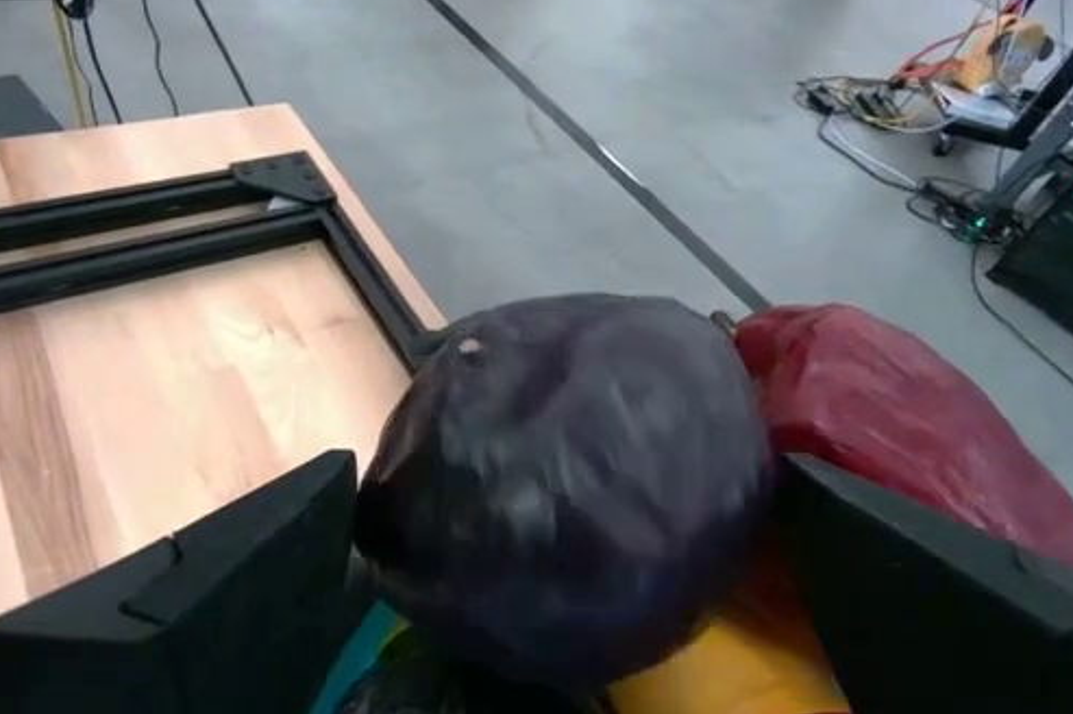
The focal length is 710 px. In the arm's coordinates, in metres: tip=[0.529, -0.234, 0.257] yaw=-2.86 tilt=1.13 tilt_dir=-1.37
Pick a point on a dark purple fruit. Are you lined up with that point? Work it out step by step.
Dark purple fruit: at (566, 477)
Where the gripper would land if lowered straight down: (573, 484)
Gap right in the image ≈ -0.006 m
Gap up in the image ≈ -0.012 m
Image right, in the arm's axes = (cos(yaw), sin(yaw)) = (cos(-2.86), sin(-2.86)) = (-0.961, -0.278)
Image up, in the arm's axes = (-sin(yaw), cos(yaw)) = (0.278, -0.961)
Move = gap right × image right + gap up × image up = -0.006 × (-0.961, -0.278) + (-0.012) × (0.278, -0.961) = (0.002, 0.013) m
Goal = tip + move = (0.529, -0.234) + (0.002, 0.013) = (0.531, -0.221) m
Distance to move = √(0.002² + 0.013²) = 0.013 m
Lined up (within 0.02 m)? 0.013 < 0.02, so yes
